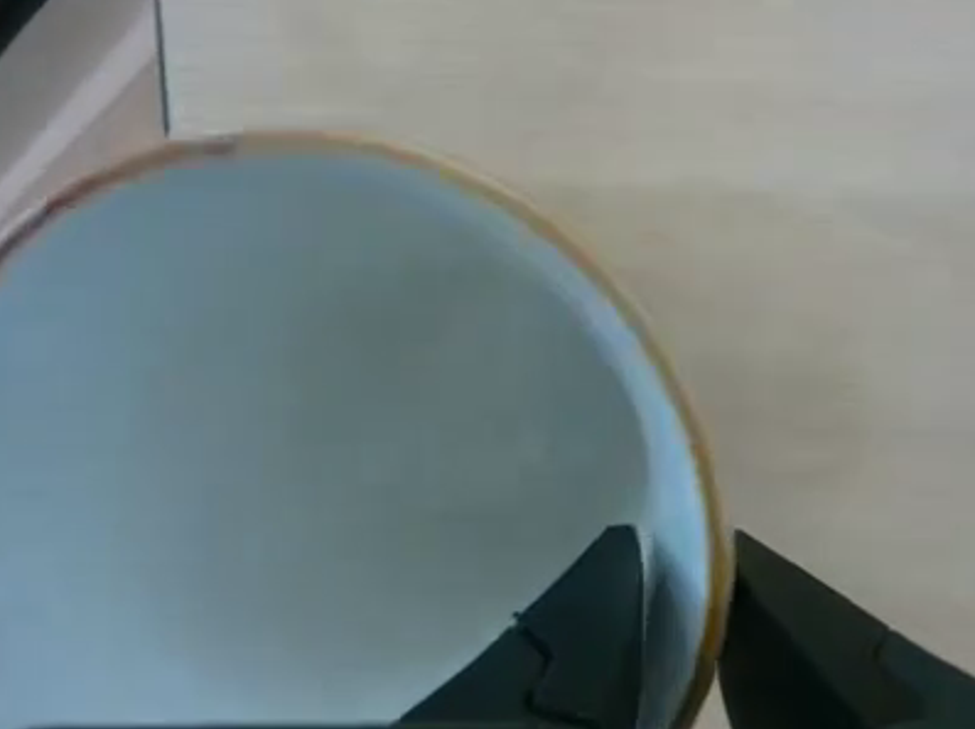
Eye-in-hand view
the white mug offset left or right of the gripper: 5.7 centimetres left
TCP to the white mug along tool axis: 1.7 centimetres
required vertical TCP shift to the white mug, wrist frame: 1.6 centimetres up
